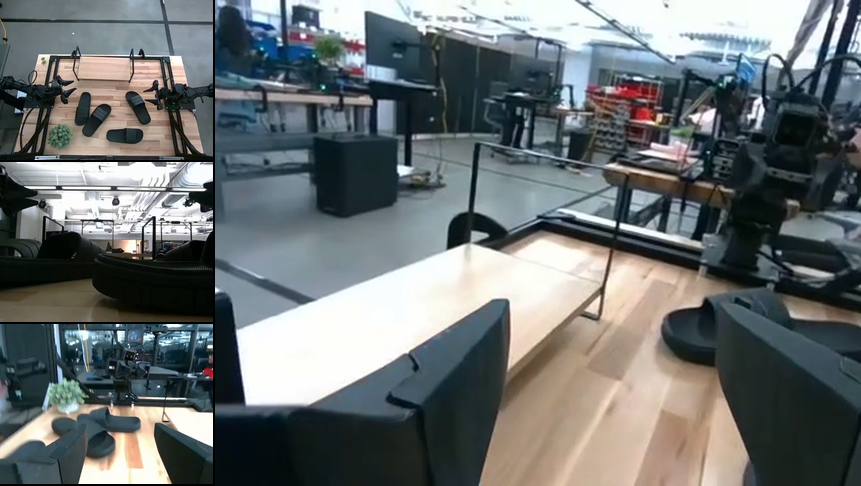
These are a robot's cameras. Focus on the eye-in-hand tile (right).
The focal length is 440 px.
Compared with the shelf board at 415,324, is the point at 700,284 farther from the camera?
yes
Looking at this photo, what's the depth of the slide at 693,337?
0.47 m
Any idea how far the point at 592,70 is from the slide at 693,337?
5.20 m
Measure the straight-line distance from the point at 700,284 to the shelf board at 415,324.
0.47 m
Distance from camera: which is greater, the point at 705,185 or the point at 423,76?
the point at 423,76
